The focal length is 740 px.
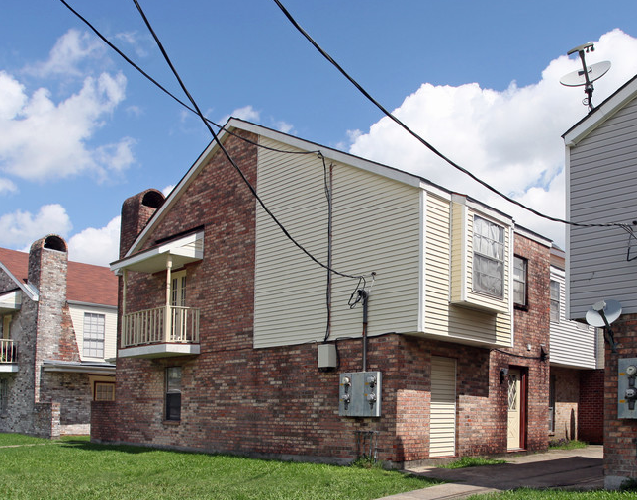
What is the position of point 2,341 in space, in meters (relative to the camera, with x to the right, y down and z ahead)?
(-12.43, 3.61, 29.24)

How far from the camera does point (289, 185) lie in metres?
17.0

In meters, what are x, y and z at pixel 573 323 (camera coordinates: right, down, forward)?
(7.43, 2.15, 21.23)

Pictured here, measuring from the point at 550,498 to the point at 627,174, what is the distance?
511cm

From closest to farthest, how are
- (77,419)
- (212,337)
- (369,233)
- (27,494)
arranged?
(27,494), (369,233), (212,337), (77,419)

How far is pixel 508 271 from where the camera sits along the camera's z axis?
15.9 meters

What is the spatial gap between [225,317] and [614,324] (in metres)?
9.92

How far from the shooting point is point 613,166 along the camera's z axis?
454 inches

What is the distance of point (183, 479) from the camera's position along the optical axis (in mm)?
12565

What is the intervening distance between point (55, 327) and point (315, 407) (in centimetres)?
1639

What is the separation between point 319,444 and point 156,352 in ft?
19.3

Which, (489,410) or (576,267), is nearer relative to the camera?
(576,267)

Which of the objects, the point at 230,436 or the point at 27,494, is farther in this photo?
the point at 230,436

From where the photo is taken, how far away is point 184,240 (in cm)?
1912

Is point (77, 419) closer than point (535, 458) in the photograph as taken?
No

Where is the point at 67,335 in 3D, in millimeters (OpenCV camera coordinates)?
(-9723, 3329, 28766)

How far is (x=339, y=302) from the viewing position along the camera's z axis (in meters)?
15.2

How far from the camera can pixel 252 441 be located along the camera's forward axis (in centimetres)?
1678

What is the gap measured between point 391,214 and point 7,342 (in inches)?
813

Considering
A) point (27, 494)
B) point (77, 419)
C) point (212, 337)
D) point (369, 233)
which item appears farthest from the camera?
point (77, 419)

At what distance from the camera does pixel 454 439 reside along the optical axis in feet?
50.2

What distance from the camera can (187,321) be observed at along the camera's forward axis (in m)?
19.1

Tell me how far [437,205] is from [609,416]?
17.4ft
